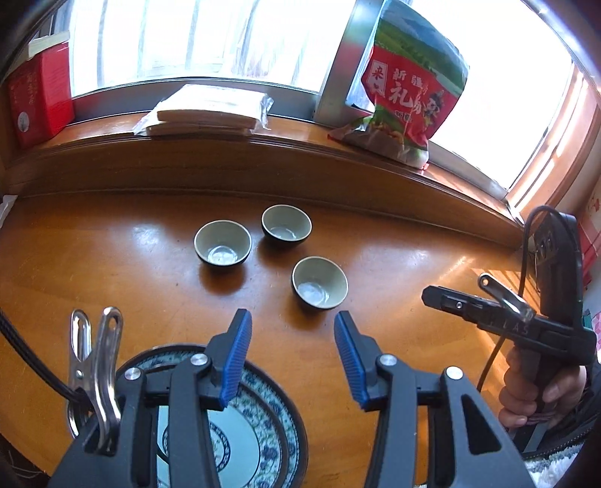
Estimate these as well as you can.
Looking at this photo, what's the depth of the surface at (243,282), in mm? Around 247 millimeters.
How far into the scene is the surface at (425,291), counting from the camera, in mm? Around 184 millimeters.
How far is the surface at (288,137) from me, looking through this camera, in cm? Around 28.0 centimeters.
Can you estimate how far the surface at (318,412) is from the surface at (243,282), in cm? Around 15.7 centimeters.
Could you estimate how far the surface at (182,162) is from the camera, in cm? Around 26.9 centimeters.
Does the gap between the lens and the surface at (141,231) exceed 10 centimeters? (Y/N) Y.
